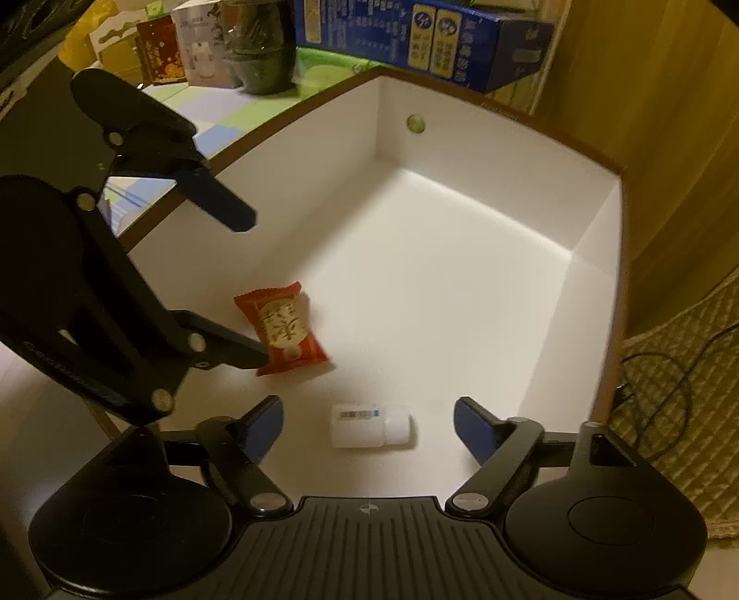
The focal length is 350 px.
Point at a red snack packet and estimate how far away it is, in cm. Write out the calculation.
Location: (270, 309)
Opposite edges: (268, 288), (293, 368)
Size in pixels = sqrt((293 - 268)**2 + (368 - 288)**2) = 84 px
Physical size ~ 6.0 cm
Depth = focal length * physical size / size in pixels = 350 * 6.0 / 84 = 25.0 cm
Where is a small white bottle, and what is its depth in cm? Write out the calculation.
Location: (358, 426)
Opposite edges: (330, 426), (409, 426)
Size in pixels = 409 - 330 = 79 px
Physical size ~ 4.8 cm
Depth = focal length * physical size / size in pixels = 350 * 4.8 / 79 = 21.3 cm
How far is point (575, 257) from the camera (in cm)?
28.8
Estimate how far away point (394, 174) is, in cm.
35.3
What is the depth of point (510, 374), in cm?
24.8
